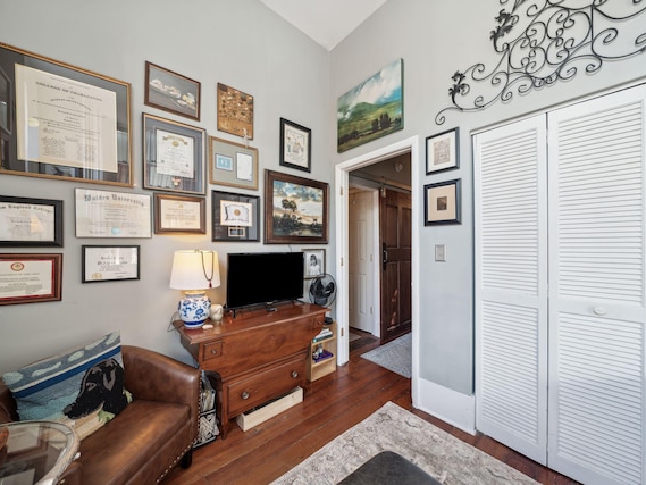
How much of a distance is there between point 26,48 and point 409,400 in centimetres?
347

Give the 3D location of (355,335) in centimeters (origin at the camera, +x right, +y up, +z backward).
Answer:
(49, -133, -361)

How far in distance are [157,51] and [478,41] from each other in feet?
7.47

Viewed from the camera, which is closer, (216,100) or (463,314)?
(463,314)

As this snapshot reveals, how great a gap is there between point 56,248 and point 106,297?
39 cm

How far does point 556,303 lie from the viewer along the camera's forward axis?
1.40 meters

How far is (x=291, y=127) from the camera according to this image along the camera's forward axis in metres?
2.54

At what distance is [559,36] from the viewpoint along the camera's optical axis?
1370mm

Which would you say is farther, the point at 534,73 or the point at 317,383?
the point at 317,383

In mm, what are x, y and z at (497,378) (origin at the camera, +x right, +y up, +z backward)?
(1160, -899, -1636)

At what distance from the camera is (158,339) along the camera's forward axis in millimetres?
1846

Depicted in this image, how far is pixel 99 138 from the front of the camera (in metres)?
1.64

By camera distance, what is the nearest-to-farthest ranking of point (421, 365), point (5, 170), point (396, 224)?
point (5, 170) → point (421, 365) → point (396, 224)

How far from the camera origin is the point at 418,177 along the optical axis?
202cm

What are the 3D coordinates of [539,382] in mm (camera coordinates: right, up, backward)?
(1279, -820, -1449)

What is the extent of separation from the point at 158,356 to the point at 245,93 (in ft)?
7.09

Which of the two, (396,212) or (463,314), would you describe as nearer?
(463,314)

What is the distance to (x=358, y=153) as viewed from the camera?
2.55 meters

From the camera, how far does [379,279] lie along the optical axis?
337 centimetres

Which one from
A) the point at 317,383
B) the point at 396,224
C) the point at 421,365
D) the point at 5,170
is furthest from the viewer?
the point at 396,224

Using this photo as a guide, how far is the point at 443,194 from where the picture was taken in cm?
186

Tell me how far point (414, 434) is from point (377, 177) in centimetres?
283

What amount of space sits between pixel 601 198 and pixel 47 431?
2.62 metres
